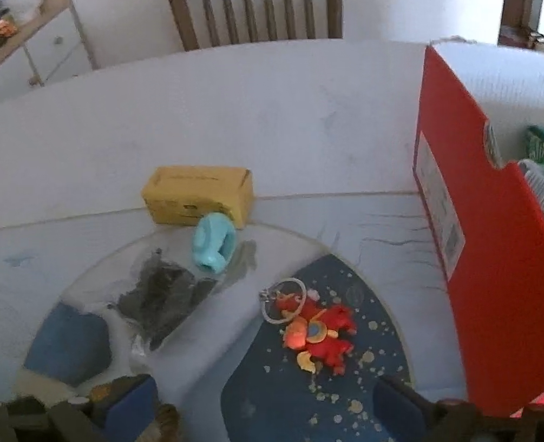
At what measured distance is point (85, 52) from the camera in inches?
43.73

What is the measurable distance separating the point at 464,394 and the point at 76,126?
46.4 centimetres

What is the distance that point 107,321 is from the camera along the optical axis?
24.4 centimetres

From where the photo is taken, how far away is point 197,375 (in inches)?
8.36

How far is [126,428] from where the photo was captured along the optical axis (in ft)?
0.31

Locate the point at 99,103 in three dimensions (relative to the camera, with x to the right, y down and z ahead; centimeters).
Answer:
(-21.2, -15.5, 45.9)

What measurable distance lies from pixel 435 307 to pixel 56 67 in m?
1.12

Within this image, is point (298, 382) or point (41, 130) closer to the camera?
point (298, 382)

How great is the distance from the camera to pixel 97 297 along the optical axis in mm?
258

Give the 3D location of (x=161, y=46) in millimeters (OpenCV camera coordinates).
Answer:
(-342, -562, 1159)

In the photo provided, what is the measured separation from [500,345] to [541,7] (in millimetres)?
3165

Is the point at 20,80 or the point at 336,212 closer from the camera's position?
the point at 336,212

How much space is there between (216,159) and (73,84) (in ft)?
1.12

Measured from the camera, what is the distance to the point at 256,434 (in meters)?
0.19

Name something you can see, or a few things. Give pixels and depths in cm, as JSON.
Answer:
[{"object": "red box", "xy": [509, 263], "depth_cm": 14.7}, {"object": "red keychain charm", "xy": [317, 335], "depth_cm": 20.7}]

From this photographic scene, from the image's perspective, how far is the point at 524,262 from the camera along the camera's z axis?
0.438 feet

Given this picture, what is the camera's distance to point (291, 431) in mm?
185

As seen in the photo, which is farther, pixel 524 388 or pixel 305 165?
pixel 305 165
